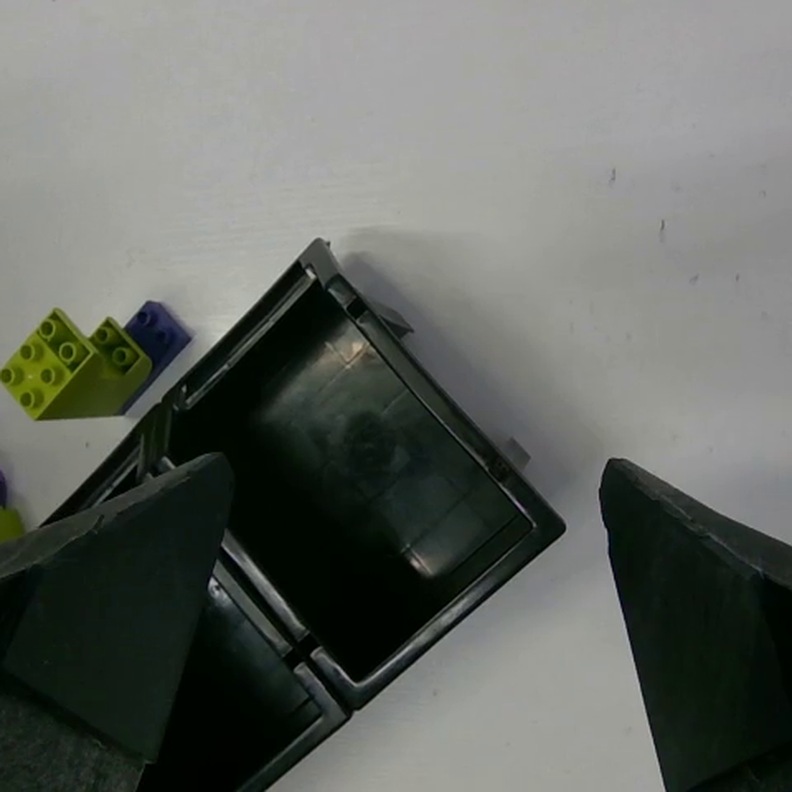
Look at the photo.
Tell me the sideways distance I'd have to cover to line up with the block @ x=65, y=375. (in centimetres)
17.2 to the left
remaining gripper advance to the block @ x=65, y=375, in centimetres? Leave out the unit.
12.0
